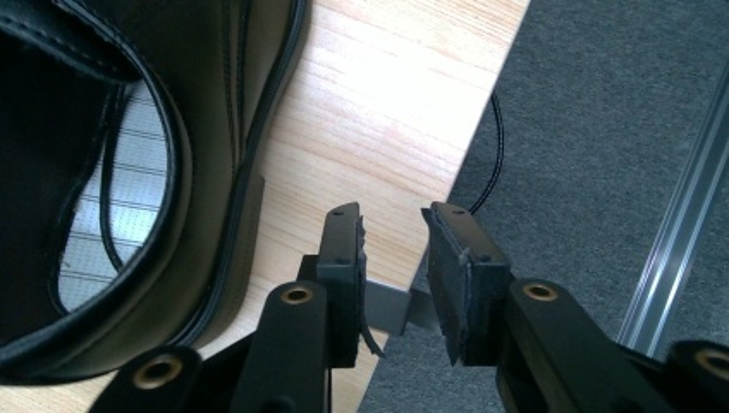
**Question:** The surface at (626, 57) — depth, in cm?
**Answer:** I'd say 84.2 centimeters.

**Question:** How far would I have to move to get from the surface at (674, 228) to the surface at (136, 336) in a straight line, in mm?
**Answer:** Looks like 1006 millimeters.

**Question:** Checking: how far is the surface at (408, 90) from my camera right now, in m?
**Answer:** Depth: 0.189 meters.

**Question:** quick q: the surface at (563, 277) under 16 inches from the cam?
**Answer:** no

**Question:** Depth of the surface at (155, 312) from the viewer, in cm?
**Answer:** Roughly 11.2 centimeters.

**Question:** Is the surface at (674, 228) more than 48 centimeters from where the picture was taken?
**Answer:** yes

